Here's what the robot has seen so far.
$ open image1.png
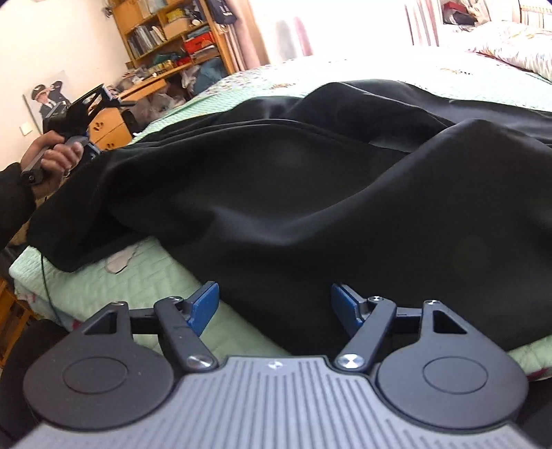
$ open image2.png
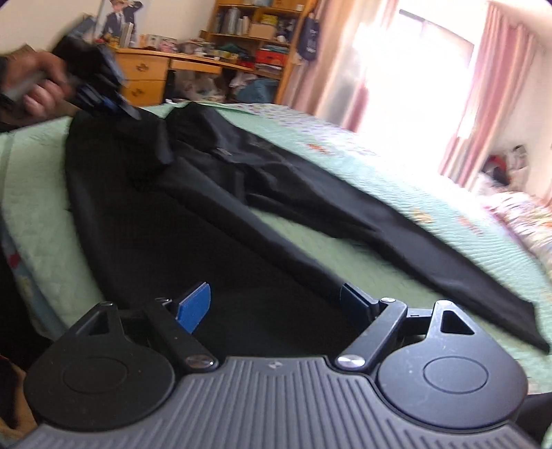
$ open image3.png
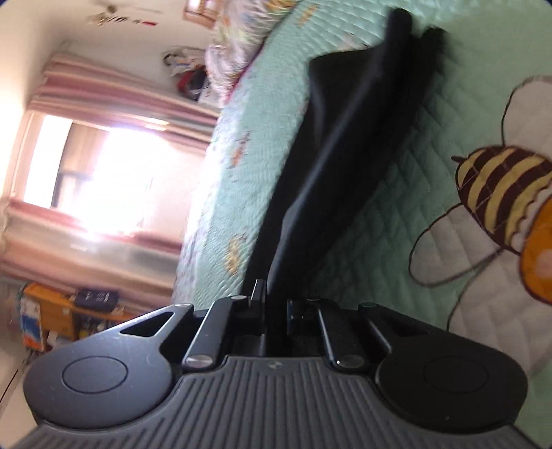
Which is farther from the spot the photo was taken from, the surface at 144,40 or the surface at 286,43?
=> The surface at 144,40.
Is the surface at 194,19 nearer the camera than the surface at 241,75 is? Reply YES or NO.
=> NO.
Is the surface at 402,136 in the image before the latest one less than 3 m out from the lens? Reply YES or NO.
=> YES.
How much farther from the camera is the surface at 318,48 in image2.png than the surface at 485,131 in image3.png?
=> 1.97 m.
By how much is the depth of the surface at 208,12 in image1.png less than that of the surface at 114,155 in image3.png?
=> 0.36 m.
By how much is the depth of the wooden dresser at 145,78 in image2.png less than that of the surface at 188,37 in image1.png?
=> 0.59 m.
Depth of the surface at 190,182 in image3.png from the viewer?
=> 2.28 m.
